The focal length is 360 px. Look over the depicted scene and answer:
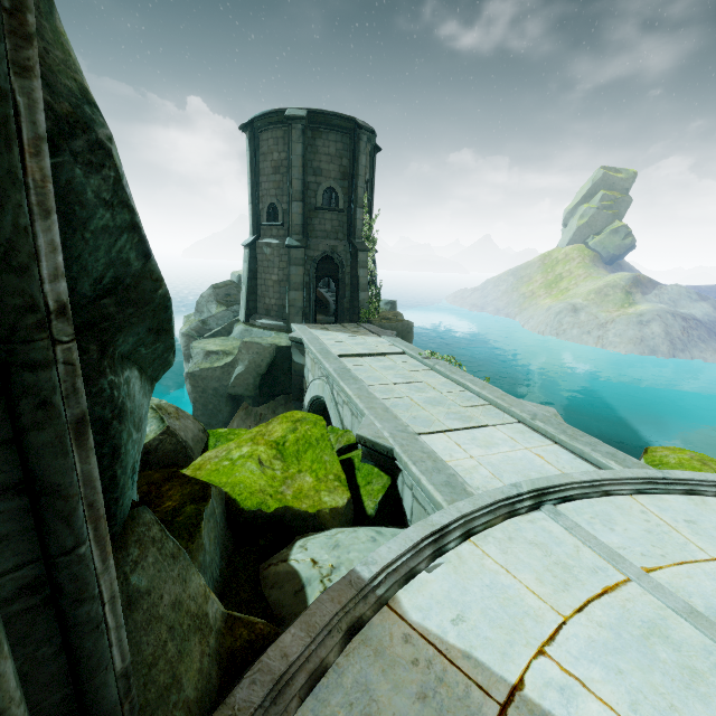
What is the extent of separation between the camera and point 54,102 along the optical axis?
1.42 metres

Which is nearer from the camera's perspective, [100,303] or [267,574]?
[100,303]

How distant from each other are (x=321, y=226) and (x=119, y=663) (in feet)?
58.7

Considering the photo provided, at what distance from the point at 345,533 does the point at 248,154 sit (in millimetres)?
18719

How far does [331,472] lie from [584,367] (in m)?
40.2

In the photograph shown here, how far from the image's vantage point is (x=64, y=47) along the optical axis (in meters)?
1.56

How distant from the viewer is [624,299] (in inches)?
1757

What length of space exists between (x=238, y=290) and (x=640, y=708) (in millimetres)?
23934

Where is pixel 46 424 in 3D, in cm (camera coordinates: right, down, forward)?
(-115, 24, 132)

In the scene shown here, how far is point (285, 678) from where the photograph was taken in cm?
292

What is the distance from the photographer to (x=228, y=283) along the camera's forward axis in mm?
23250

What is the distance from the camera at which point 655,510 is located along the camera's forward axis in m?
5.39

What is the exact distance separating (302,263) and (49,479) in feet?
56.1

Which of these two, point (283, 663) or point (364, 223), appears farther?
point (364, 223)

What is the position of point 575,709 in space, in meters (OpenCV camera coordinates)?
(1.77, 2.87, 2.92)

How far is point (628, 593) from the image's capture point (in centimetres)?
399

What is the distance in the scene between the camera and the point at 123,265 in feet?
6.78

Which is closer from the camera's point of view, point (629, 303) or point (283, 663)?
point (283, 663)

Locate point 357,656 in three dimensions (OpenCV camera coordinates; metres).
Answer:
(-0.01, 2.69, 3.23)

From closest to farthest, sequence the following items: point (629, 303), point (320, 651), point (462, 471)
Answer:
point (320, 651)
point (462, 471)
point (629, 303)

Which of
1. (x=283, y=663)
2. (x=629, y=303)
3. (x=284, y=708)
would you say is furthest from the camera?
(x=629, y=303)

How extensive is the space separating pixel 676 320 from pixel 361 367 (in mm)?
43847

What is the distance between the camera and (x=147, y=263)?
7.25ft
